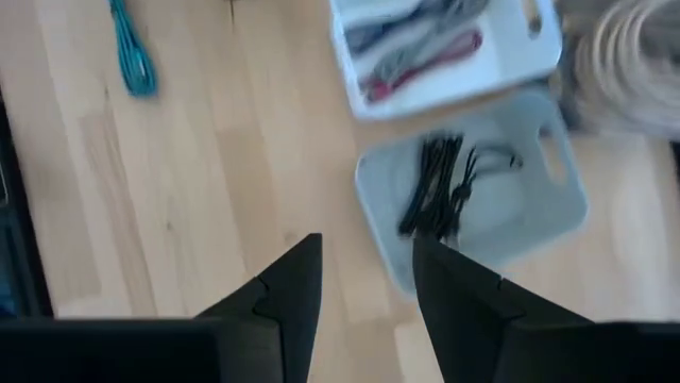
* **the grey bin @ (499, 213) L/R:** Right.
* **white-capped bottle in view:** N.
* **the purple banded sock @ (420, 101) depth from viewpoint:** Can't see any purple banded sock.
